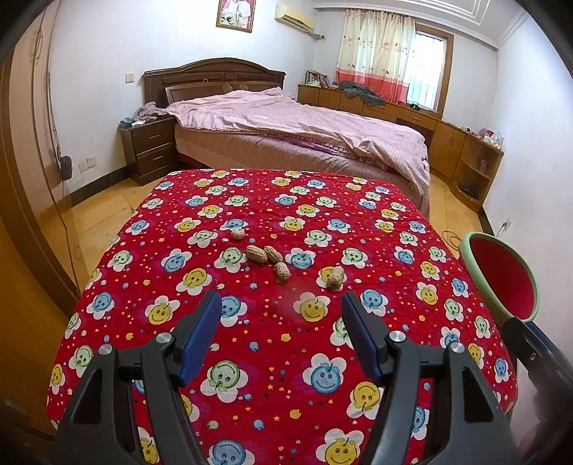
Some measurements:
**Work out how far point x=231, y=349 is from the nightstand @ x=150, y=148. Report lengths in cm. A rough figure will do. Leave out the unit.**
185

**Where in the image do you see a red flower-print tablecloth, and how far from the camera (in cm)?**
x=251, y=358, 17 cm

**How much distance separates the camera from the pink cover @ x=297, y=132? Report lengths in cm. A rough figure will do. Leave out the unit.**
107

